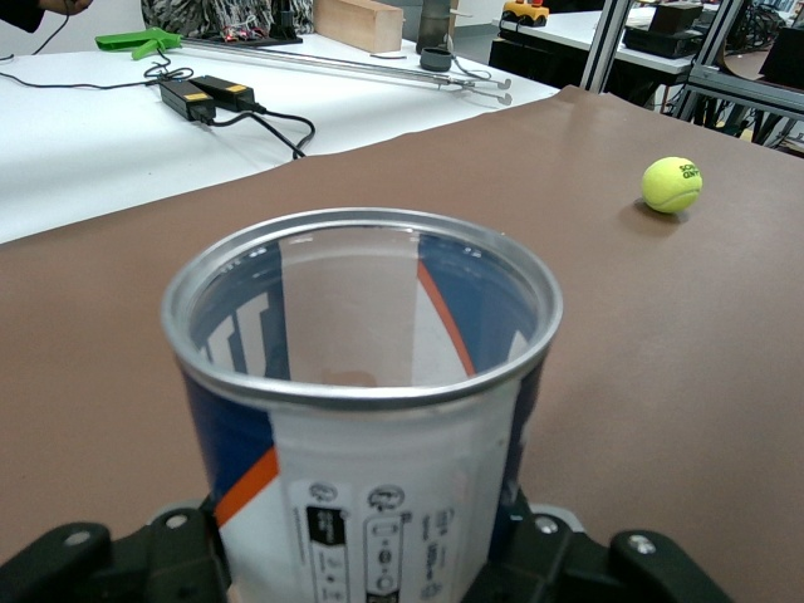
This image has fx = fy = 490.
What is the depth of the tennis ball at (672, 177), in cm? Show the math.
True size ≈ 6.6 cm
Endpoints: (672, 157), (672, 212)
Size in pixels = 212 - 157 = 55 px
Distance = focal length · true size / size in pixels = 490 · 6.6 / 55 = 58.8 cm
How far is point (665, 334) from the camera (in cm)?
42.0
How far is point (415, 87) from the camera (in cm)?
95.1
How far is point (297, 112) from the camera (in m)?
0.787
